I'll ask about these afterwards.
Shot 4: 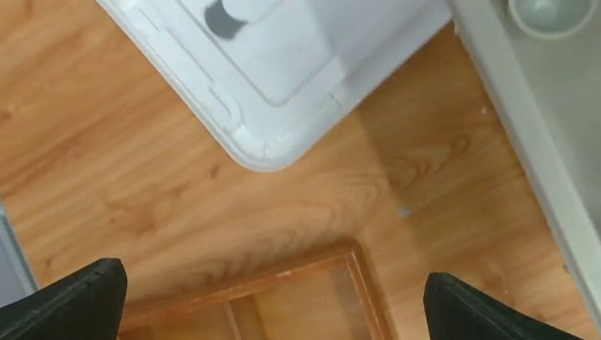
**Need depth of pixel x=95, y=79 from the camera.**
0.393 m from the camera.

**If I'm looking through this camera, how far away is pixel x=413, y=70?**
The camera is 0.354 m from pixel x=413, y=70.

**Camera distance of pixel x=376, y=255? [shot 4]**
0.360 m, roughly.

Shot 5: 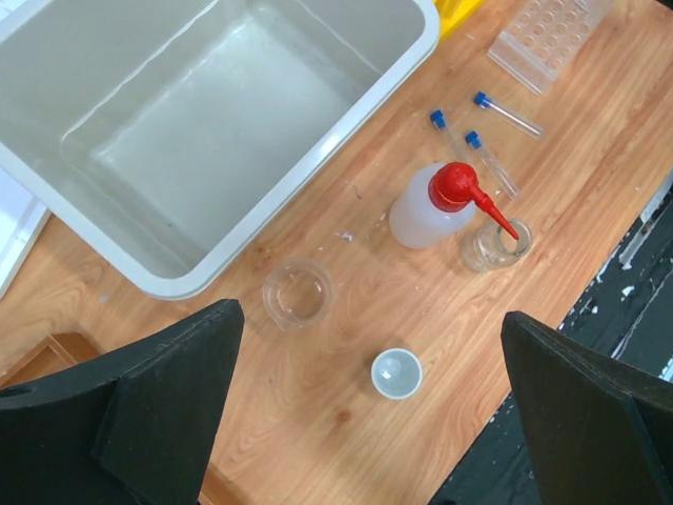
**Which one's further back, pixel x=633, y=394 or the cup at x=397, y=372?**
The cup at x=397, y=372.

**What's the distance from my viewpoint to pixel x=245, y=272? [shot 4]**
It's about 0.375 m away.

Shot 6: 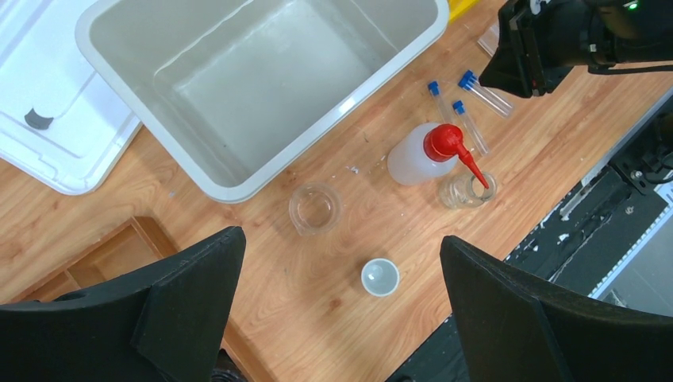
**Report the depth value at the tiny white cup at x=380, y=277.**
Around 0.418 m.

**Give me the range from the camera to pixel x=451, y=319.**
It's 0.448 m away.

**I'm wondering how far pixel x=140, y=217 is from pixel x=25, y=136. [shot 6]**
Roughly 0.178 m.

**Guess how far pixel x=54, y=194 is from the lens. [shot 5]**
It's 0.298 m away.

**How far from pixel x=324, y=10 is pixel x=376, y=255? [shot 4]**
Roughly 0.169 m.

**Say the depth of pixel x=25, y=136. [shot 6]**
Depth: 0.406 m.

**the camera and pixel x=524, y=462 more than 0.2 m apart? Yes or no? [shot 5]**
Yes.

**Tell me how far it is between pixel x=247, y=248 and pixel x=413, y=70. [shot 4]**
That's roughly 0.167 m.

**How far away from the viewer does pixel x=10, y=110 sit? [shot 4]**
Pixel x=10, y=110 sits about 0.407 m away.

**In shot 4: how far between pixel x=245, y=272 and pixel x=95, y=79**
Close to 0.185 m.

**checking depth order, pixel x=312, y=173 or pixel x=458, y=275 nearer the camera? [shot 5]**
pixel x=312, y=173

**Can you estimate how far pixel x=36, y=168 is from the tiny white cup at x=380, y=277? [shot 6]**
roughly 0.431 m

